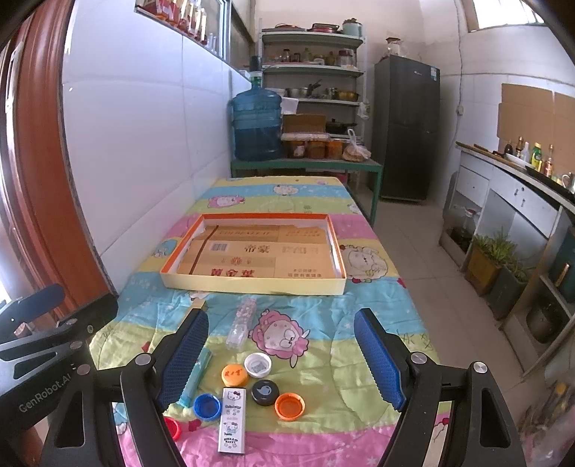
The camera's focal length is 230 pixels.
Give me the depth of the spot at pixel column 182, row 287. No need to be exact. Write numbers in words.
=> Thirty-four centimetres.
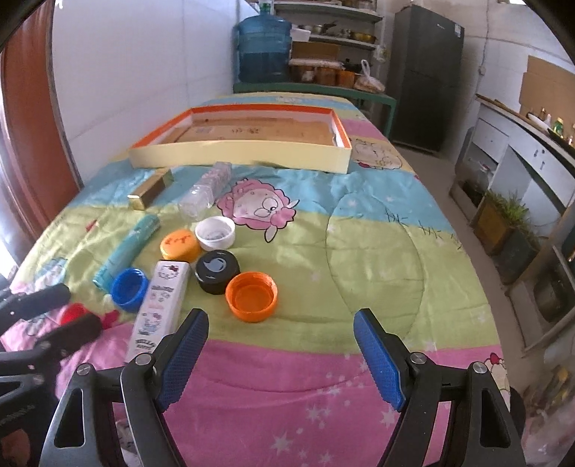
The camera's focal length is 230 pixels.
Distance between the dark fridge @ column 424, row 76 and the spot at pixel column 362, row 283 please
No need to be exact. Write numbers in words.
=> Two hundred twenty-four centimetres.
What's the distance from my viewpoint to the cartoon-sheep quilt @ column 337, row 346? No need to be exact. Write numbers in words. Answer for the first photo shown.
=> Twenty-six centimetres.
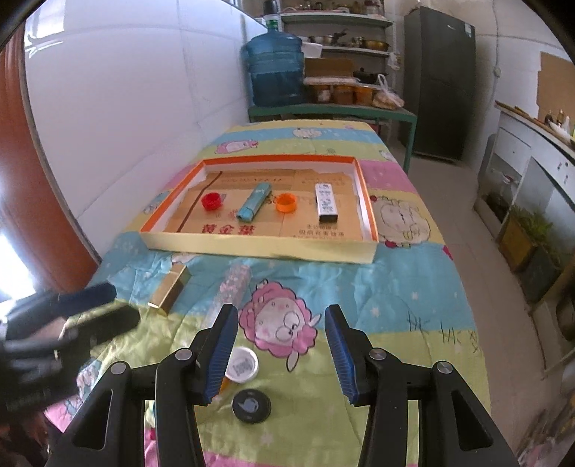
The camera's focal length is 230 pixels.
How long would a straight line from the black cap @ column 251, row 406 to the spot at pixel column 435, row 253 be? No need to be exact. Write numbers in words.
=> Twenty-seven centimetres.
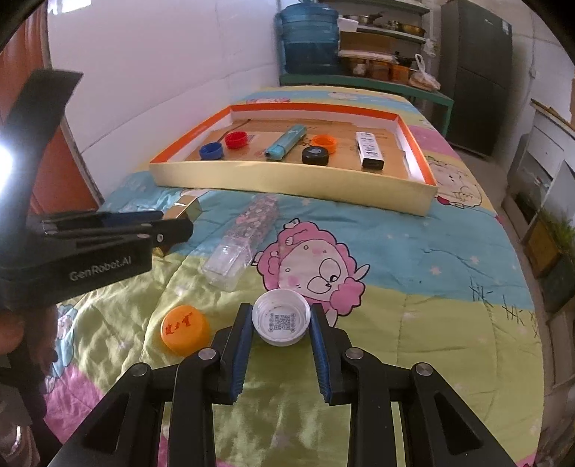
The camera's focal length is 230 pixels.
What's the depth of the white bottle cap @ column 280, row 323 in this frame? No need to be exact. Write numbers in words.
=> Eleven centimetres.
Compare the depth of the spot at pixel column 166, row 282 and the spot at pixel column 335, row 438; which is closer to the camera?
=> The spot at pixel column 335, row 438.
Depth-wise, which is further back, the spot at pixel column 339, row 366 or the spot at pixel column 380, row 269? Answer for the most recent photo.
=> The spot at pixel column 380, row 269.
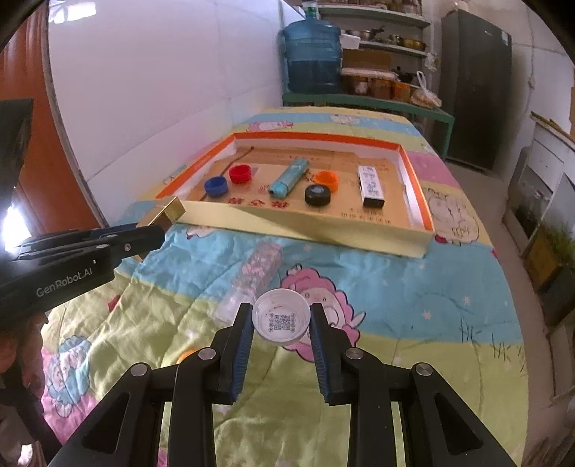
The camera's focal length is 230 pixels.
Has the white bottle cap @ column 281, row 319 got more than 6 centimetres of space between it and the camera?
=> Yes.
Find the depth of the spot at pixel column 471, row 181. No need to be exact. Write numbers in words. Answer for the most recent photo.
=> One hundred thirty-nine centimetres.
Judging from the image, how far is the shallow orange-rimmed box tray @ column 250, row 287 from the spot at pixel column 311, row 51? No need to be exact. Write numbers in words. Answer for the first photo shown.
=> Two hundred fifty-five centimetres.
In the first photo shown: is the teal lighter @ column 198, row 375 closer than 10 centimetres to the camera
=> No.
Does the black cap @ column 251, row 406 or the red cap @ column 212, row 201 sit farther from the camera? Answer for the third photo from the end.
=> The red cap.
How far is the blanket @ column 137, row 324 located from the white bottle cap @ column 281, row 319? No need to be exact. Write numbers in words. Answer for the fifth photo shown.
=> Fourteen centimetres.
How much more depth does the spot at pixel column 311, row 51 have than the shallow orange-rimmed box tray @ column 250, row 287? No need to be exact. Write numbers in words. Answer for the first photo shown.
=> One hundred fifty-three centimetres.
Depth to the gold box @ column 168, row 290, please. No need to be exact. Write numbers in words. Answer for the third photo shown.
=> Twenty-one centimetres.
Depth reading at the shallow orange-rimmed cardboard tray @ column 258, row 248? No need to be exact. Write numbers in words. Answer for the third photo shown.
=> Twenty-five centimetres.
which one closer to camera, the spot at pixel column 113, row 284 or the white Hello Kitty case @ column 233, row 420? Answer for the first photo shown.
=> The white Hello Kitty case @ column 233, row 420.
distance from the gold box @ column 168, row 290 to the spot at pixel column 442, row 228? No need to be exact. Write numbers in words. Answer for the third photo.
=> One hundred thirty-one centimetres.
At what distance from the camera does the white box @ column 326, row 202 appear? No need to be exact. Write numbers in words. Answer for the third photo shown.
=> Thirty-two centimetres.
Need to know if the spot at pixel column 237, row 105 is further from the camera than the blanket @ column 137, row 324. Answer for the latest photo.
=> Yes.
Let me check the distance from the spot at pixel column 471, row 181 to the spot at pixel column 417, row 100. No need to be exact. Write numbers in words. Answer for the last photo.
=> One hundred six centimetres.
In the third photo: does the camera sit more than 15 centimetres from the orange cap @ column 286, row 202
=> Yes.
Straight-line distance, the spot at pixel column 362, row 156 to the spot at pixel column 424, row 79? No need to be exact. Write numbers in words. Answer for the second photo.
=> Two hundred three centimetres.
